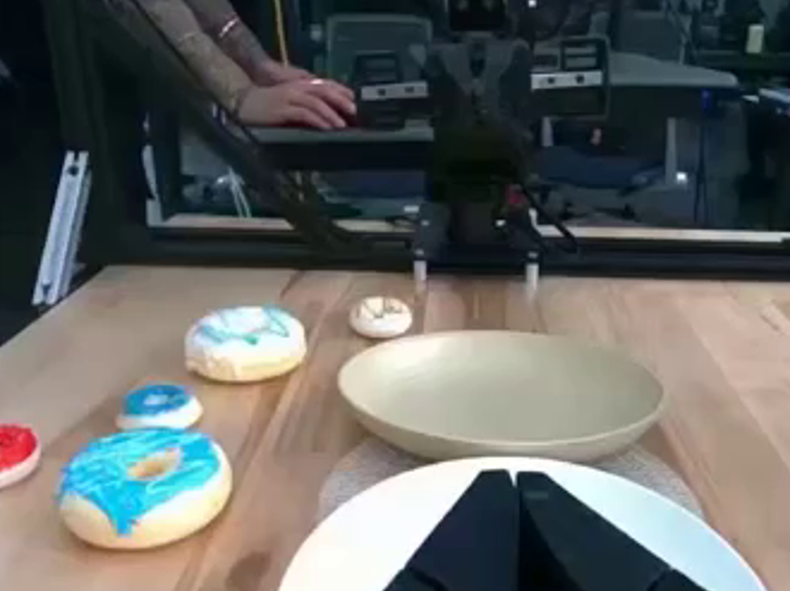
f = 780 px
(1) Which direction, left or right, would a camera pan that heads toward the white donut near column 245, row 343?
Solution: Left
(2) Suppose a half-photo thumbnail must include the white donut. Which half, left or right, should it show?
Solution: Left
